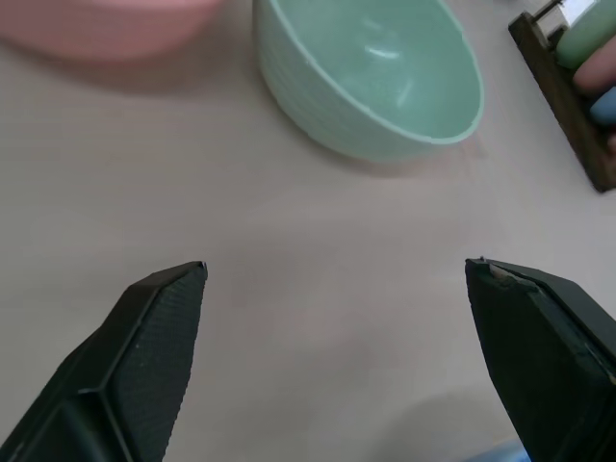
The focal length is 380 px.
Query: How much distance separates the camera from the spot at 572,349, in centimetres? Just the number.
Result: 6.1
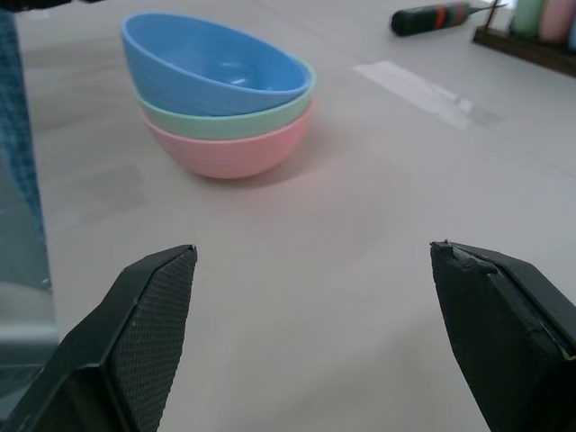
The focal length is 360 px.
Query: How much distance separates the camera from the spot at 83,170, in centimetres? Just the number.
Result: 30.2
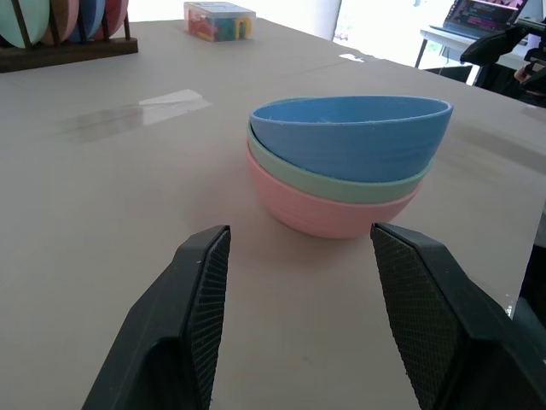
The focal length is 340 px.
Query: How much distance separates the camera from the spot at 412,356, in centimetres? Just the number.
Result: 7.5
